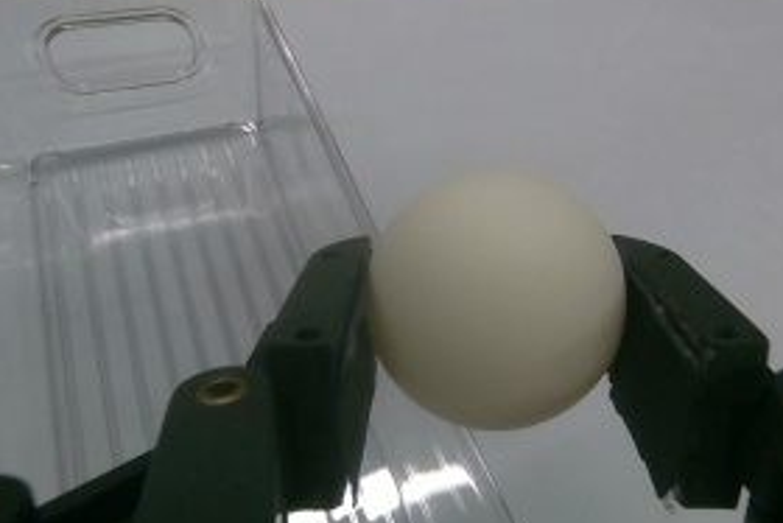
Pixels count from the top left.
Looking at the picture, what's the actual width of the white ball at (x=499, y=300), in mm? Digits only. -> 32
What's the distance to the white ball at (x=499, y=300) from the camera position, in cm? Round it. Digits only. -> 7
